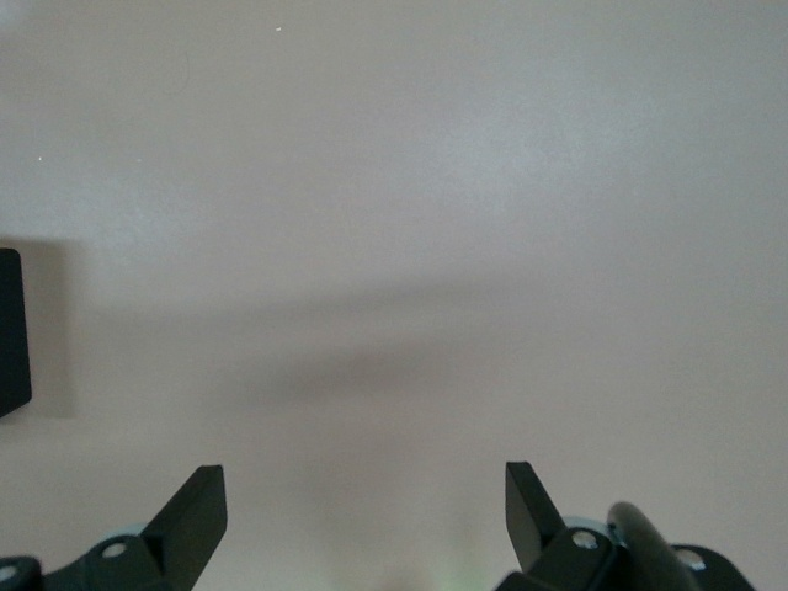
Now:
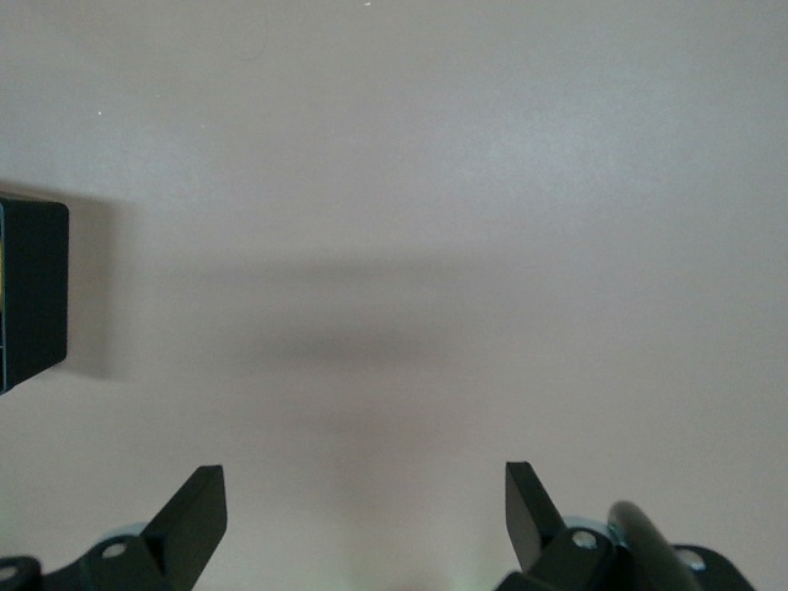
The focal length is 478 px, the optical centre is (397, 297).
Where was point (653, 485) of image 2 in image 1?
[613, 458]
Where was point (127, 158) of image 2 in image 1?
[71, 198]
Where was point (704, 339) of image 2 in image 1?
[640, 308]
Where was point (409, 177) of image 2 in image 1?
[339, 186]
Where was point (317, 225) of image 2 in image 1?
[258, 242]
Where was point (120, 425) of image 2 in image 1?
[91, 461]
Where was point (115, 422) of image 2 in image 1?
[86, 459]
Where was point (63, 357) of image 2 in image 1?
[28, 398]
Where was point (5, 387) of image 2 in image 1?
out of view
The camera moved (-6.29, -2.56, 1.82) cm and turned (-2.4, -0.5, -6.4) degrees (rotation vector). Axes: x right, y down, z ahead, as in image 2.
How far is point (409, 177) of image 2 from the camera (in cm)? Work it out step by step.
In image 1: (339, 186)
Lens distortion: small
Without the rotation = (339, 186) rotated by (2.4, 0.5, 6.4) degrees = (357, 159)
Shift in x = 357 - 409 = -52 px
Pixels from centre = 357 - 397 = -40 px
Depth = (focal length · move right - pixels from centre · move ahead) / shift = (478 · (-6.29) - (-40) · 1.82) / (-52) = (-3006.62 - (-72.8)) / (-52) = -2933.82 / (-52) = 56.4 cm
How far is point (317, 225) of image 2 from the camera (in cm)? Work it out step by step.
In image 1: (258, 242)
Lens distortion: small
Without the rotation = (258, 242) rotated by (2.4, 0.5, 6.4) degrees = (270, 207)
Shift in x = 270 - 317 = -47 px
Pixels from centre = 270 - 397 = -127 px
Depth = (focal length · move right - pixels from centre · move ahead) / shift = (478 · (-6.29) - (-127) · 1.82) / (-47) = (-3006.62 - (-231.14)) / (-47) = -2775.48 / (-47) = 59.1 cm
